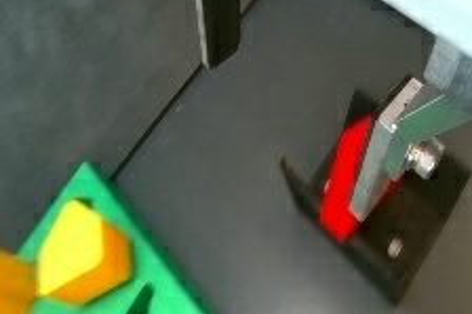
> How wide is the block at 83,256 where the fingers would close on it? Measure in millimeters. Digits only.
73
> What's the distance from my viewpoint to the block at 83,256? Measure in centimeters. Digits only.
27.9
